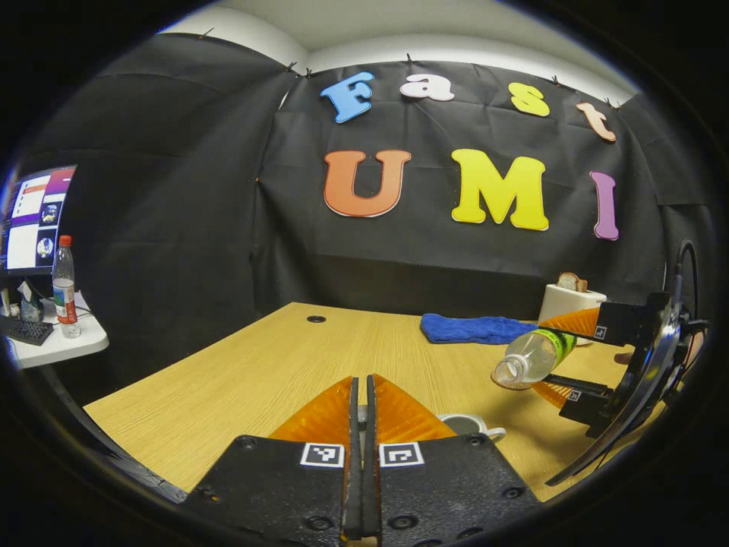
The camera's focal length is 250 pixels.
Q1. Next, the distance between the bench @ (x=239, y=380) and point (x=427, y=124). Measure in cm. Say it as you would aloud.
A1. one hundred centimetres

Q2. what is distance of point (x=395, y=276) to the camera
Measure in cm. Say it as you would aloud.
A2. seventy-six centimetres

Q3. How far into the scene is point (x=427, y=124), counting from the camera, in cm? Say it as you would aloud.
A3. seventy-two centimetres

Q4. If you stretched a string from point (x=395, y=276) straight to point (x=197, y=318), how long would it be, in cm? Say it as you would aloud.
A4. seventy centimetres

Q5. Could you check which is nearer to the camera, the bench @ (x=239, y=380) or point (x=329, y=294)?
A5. the bench @ (x=239, y=380)

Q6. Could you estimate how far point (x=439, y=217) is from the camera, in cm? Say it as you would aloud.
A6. seventy-two centimetres

